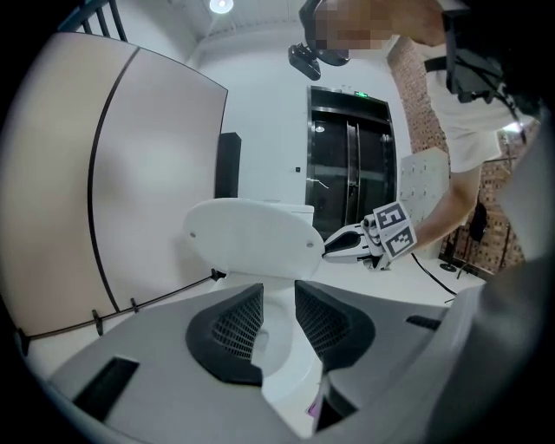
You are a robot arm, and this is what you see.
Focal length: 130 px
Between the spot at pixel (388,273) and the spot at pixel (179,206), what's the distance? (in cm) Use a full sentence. As the crow flies, the spot at pixel (388,273) to the spot at pixel (179,206) is 217.4cm.
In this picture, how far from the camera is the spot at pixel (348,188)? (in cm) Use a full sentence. In this image, the depth of the spot at pixel (348,188) is roughly 235.4cm.
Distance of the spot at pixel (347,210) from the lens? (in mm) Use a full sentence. The spot at pixel (347,210) is at a depth of 2418mm.
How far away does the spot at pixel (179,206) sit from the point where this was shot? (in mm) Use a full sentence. Seen from the camera, the spot at pixel (179,206) lies at a depth of 792mm.
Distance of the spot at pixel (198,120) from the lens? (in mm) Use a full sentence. The distance between the lens and the spot at pixel (198,120) is 778mm.
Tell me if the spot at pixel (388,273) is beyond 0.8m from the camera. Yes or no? yes
